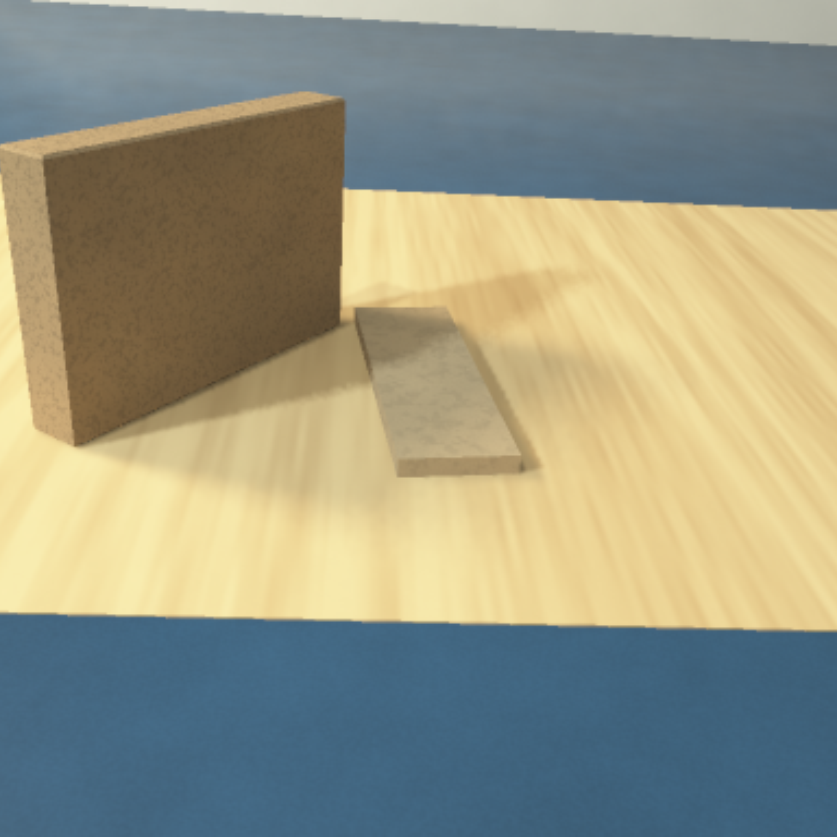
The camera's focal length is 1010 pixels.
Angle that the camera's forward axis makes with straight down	63°
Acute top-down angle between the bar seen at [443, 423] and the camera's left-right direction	81°
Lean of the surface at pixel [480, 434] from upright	90°
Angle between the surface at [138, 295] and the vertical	0°
